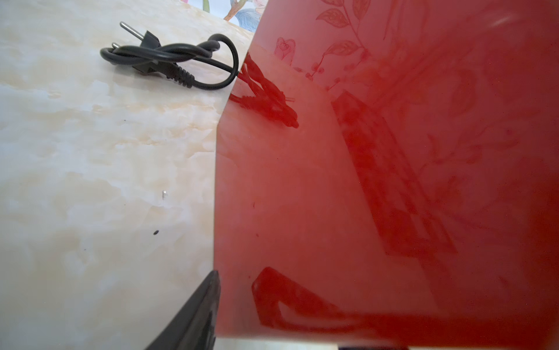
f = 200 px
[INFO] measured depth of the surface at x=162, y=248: 13.6 cm
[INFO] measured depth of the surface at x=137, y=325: 11.2 cm
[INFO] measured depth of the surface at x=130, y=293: 11.7 cm
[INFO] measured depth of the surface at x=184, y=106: 20.9 cm
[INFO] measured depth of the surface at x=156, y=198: 15.1 cm
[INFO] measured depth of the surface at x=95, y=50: 19.5 cm
